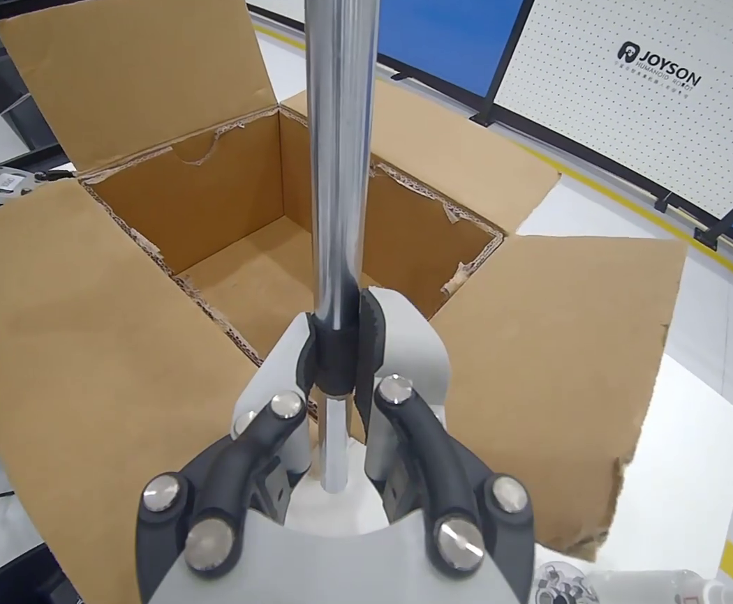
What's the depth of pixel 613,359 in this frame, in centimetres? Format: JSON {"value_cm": 17.9}
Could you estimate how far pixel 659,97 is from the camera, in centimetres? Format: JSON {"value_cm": 166.6}
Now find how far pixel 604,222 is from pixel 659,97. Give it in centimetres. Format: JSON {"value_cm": 70.5}
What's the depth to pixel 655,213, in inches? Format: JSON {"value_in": 74.2}
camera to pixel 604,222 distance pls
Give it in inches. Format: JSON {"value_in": 69.1}
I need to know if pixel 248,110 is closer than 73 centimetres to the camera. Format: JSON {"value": true}
